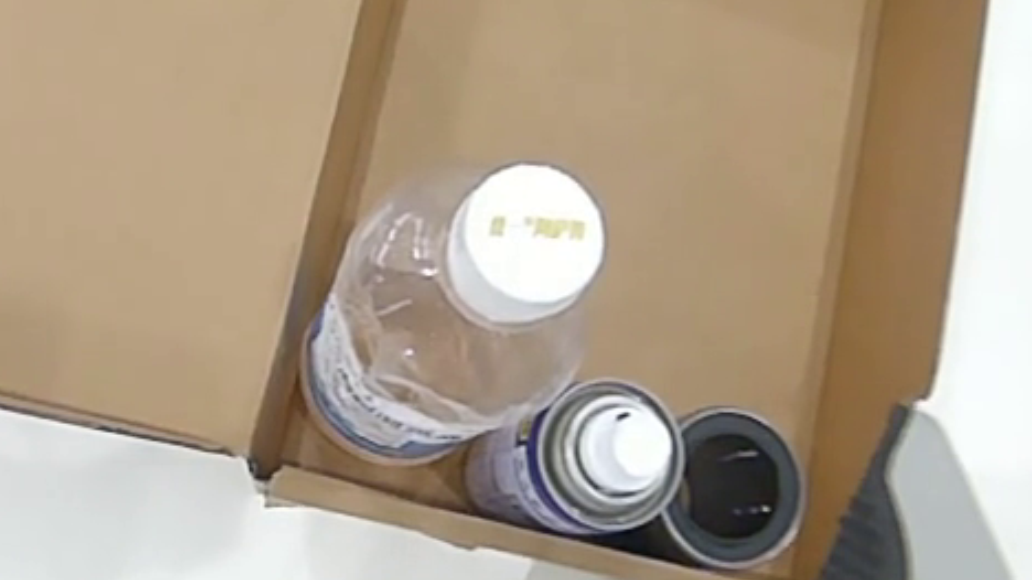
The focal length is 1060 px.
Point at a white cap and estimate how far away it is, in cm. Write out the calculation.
Position in the image: (523, 232)
Opposite edges: (524, 164), (524, 323)
Size in pixels = 323 - 164 = 159 px
True size ≈ 3.2 cm
Depth = focal length * true size / size in pixels = 1060 * 3.2 / 159 = 21.3 cm
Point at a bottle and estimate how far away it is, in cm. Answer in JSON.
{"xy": [495, 353], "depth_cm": 25.2}
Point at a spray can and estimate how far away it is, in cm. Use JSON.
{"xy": [592, 466], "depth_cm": 30.0}
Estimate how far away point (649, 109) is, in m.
0.422
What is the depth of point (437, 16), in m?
0.414
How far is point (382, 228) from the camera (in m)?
0.266
